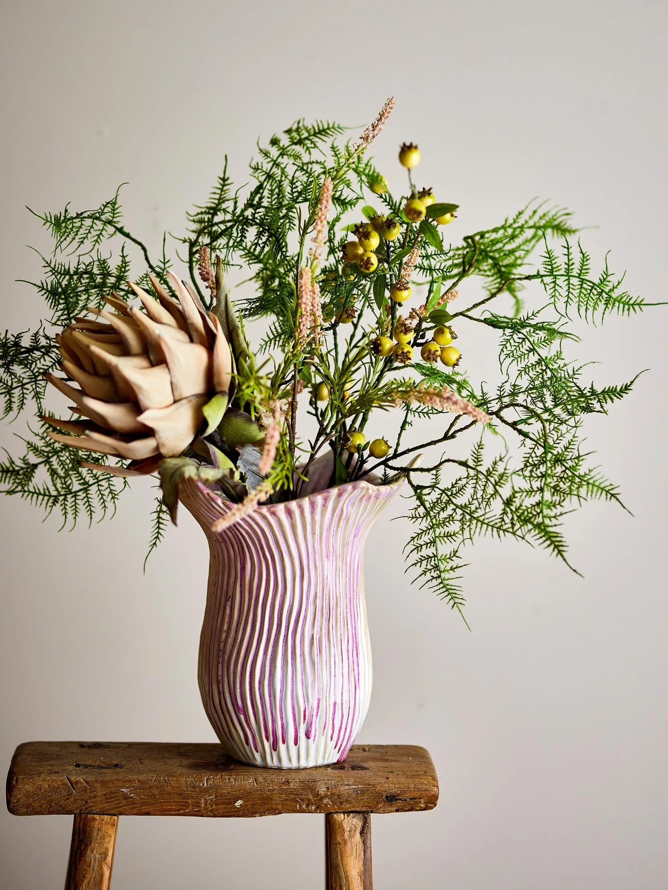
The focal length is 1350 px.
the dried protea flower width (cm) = 16.4
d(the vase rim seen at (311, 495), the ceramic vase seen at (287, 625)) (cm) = 12.1
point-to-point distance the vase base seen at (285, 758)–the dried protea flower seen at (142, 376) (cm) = 38.4
